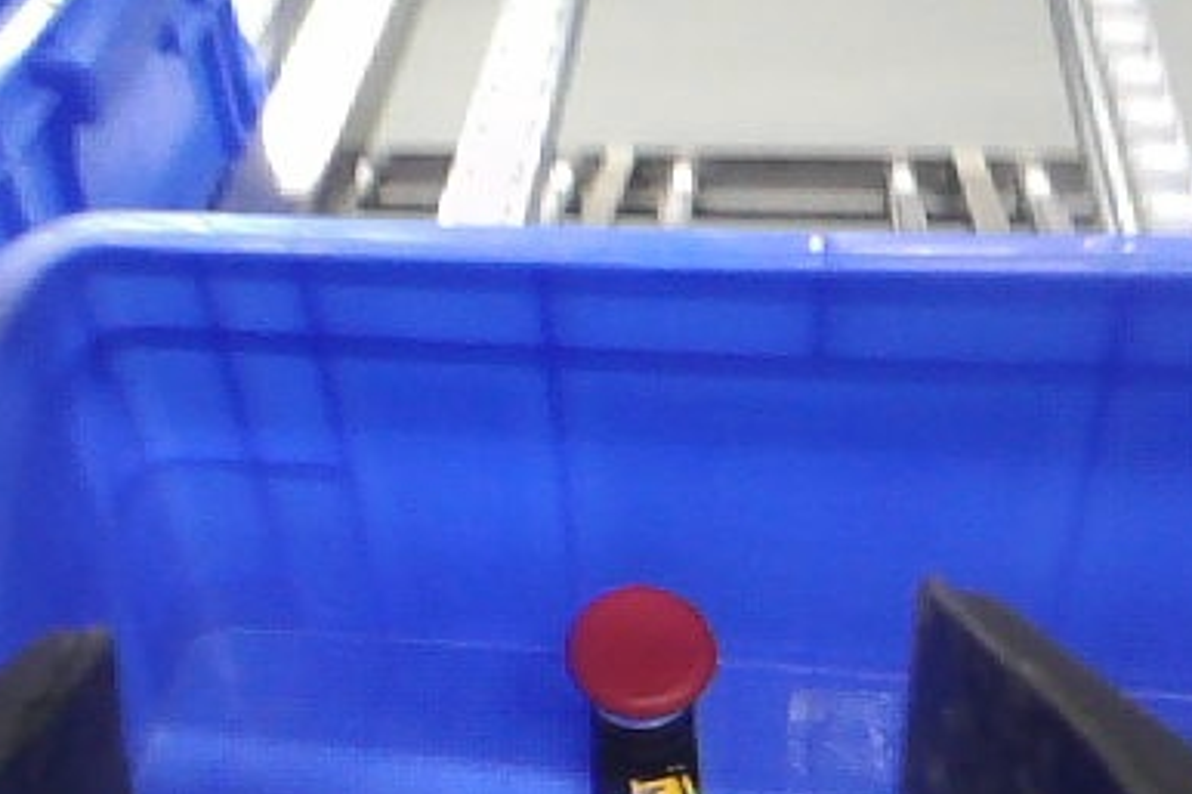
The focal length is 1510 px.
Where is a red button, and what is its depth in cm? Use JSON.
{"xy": [637, 644], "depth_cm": 38.4}
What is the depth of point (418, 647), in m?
0.48
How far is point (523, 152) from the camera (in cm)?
69.1
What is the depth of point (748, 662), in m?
0.46
